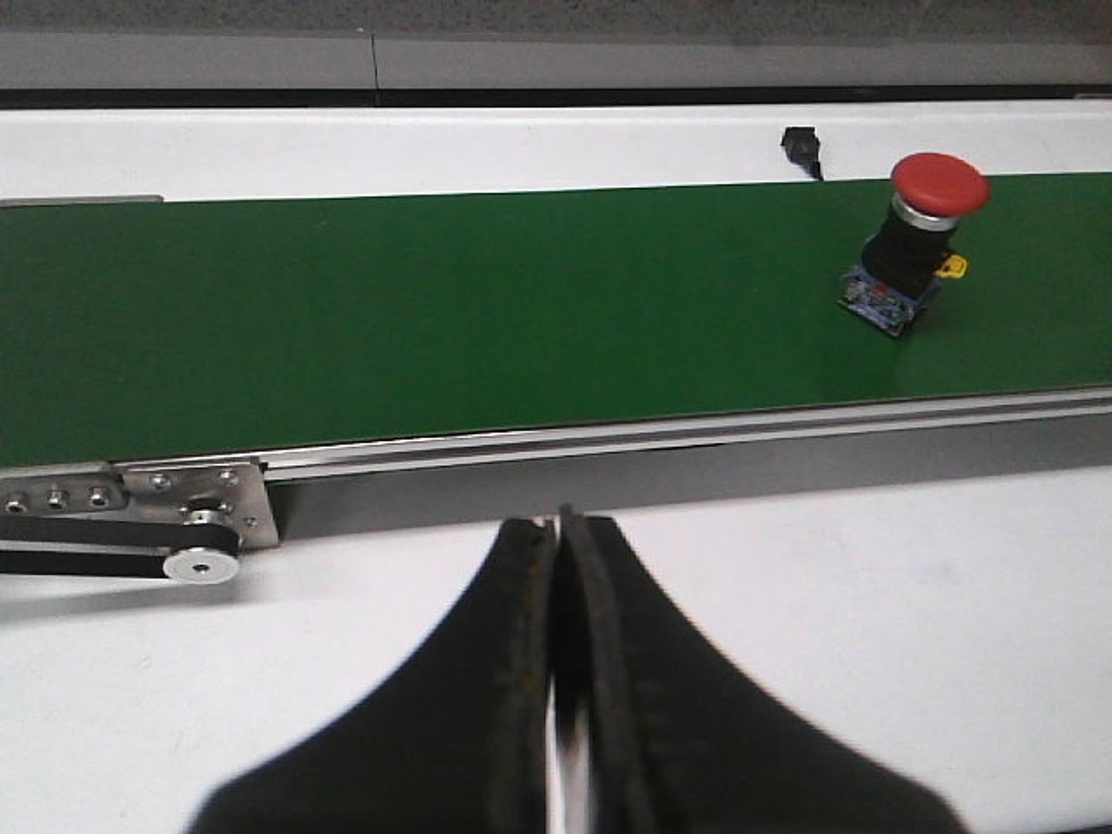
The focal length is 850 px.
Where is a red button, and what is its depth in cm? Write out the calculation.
Position in the image: (935, 183)
Edges: (895, 185), (987, 185)
Span in the image = 987 - 895 = 92 px
Actual span ≈ 3.7 cm
Depth = focal length × actual span / span in the image = 850 × 3.7 / 92 = 34.2 cm
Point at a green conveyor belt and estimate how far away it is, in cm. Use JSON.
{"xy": [176, 329], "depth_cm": 36.4}
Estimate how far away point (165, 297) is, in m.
0.374
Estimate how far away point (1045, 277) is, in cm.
42.7
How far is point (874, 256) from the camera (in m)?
0.381
